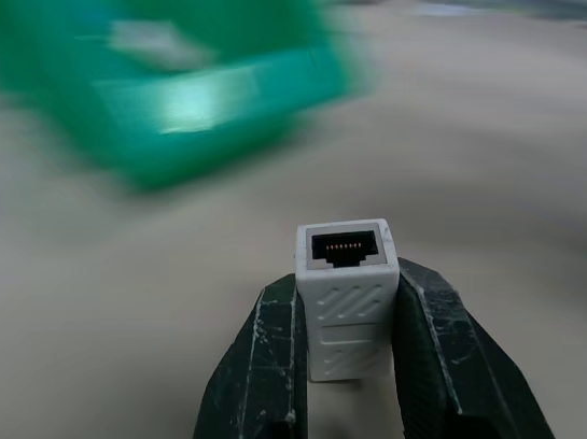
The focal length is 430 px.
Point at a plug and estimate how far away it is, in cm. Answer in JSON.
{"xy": [346, 260], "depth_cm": 8.9}
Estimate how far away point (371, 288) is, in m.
0.084
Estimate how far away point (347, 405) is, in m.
0.096
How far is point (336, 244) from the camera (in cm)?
9.2
